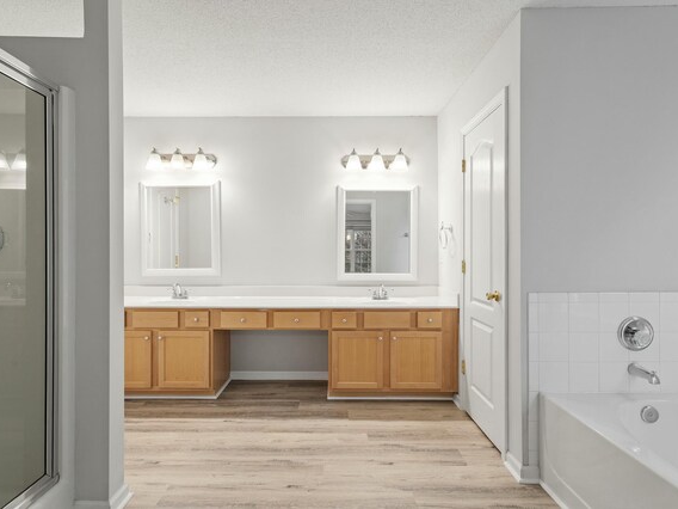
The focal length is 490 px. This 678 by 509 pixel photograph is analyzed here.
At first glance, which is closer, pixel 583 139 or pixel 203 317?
pixel 583 139

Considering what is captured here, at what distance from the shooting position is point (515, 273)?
2644 mm

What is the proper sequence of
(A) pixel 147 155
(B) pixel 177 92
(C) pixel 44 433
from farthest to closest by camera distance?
(A) pixel 147 155 → (B) pixel 177 92 → (C) pixel 44 433

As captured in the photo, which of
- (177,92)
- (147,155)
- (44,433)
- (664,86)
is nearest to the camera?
(44,433)

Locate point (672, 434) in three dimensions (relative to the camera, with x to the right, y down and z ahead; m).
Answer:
(1.57, 0.84, 2.36)

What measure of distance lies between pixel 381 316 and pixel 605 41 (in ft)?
7.66

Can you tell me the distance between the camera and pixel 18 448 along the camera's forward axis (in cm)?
190

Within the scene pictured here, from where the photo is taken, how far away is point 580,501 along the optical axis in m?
2.16

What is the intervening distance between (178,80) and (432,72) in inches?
72.5

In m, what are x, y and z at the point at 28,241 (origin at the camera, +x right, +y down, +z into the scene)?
(-1.26, -0.05, 1.97)

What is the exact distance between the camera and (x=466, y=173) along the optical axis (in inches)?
142

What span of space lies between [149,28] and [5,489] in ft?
7.78

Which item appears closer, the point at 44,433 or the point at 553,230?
the point at 44,433

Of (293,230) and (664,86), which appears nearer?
(664,86)

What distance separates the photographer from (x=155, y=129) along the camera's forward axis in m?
4.57

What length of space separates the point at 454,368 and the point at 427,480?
1438mm

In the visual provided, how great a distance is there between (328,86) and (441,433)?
261cm

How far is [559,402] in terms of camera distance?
95.1 inches

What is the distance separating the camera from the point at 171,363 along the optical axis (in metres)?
3.92

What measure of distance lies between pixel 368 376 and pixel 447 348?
26.2 inches

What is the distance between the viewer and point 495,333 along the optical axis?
2.99 metres

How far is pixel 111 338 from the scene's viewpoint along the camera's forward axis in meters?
2.25

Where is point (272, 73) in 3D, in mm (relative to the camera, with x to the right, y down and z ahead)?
(-469, -1278, 3489)
